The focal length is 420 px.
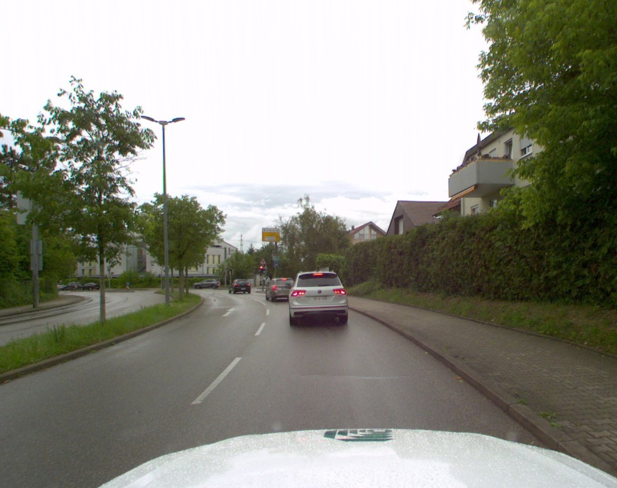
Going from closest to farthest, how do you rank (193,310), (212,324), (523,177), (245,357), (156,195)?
(245,357), (523,177), (212,324), (193,310), (156,195)

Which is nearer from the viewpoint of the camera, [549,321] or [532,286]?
[549,321]

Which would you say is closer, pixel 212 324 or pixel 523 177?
pixel 523 177

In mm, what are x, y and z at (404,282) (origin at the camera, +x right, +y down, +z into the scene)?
(4855, 1933, 20186)

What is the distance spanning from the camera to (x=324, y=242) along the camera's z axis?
43421 millimetres

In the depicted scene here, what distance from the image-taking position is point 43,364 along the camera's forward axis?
7.91 meters

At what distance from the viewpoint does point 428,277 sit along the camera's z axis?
53.6ft

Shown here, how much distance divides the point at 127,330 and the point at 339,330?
5901 mm

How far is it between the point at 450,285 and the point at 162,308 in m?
11.7

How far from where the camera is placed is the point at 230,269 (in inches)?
2571

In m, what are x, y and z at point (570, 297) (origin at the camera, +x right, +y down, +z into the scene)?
(5.67, 1.12, 8.33)

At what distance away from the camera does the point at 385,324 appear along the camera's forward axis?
11.8 metres

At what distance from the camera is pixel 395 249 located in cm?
2031

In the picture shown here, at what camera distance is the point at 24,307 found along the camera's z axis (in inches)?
1134

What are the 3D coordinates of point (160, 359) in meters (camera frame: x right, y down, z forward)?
(-2.79, 2.21, 8.24)

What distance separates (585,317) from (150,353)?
28.9 ft

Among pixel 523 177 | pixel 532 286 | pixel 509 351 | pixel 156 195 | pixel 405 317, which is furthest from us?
pixel 156 195

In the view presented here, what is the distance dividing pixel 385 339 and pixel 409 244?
943 cm

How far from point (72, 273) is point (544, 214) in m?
51.6

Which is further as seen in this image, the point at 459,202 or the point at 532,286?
the point at 459,202

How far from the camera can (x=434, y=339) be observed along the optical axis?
26.9 feet

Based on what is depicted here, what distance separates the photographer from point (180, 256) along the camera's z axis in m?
24.3

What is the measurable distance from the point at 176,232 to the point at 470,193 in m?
16.7
